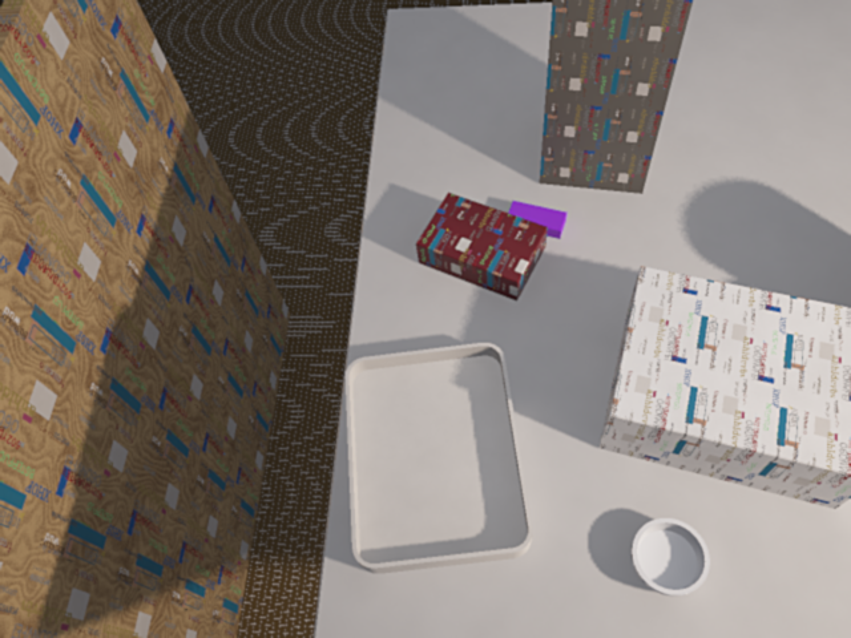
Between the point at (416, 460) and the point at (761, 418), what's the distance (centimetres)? 24 cm
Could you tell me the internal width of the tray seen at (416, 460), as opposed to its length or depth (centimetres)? 12 cm
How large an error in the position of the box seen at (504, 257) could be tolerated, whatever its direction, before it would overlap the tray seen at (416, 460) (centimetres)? 6 cm
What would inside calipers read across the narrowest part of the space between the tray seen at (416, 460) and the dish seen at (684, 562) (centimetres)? 7 cm
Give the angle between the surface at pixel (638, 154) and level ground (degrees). 90°
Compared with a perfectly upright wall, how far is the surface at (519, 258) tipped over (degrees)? 89°
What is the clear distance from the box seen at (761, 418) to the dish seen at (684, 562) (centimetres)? 4 cm
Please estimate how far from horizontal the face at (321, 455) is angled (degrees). 0°
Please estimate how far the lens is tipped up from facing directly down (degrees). 30°
